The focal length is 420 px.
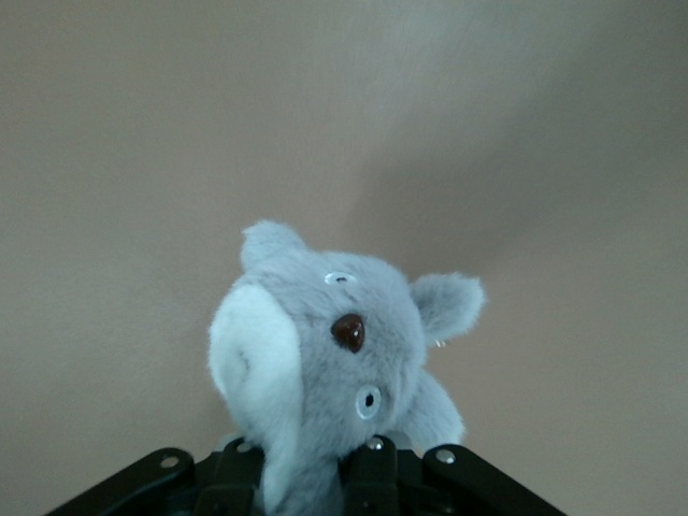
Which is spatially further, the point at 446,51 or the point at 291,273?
the point at 446,51

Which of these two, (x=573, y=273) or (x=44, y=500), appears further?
(x=44, y=500)

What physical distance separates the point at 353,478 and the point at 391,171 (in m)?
0.19

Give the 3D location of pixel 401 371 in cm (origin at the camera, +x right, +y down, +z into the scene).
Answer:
(1.7, 3.4, 12.7)

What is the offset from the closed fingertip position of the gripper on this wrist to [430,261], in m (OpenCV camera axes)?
(0.063, -0.058, 0.094)

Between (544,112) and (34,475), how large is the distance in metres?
0.41

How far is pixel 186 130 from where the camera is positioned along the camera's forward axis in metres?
0.25

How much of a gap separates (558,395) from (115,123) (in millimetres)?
327

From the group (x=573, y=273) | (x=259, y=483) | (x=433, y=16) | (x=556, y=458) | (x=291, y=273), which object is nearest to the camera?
(x=259, y=483)

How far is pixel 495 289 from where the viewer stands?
0.26 meters

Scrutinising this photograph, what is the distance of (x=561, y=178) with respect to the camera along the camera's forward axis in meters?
0.25

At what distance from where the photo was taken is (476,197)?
0.25 metres

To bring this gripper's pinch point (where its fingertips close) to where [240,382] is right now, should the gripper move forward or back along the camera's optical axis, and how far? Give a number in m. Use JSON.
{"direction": "back", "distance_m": 0.052}

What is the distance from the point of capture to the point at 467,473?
0.10 meters

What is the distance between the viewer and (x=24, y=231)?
261 millimetres

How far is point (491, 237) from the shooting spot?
25.4 centimetres

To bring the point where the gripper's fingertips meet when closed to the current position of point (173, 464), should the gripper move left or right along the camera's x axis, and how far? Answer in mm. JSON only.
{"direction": "left", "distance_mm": 34}

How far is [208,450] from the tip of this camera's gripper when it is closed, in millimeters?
163

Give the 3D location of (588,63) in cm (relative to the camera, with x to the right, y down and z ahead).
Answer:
(13.9, -11.2, 23.6)

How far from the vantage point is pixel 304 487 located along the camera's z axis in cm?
10.6

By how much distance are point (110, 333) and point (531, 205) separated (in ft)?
0.92

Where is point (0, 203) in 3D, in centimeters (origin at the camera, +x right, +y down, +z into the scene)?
(-21.7, -3.5, 25.9)

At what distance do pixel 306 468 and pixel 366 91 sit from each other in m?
0.20

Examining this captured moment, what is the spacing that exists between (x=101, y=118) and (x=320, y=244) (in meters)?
0.15

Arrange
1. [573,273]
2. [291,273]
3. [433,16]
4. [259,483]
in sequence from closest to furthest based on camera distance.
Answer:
[259,483] → [291,273] → [433,16] → [573,273]

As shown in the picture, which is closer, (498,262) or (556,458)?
(498,262)

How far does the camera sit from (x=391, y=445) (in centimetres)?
11.7
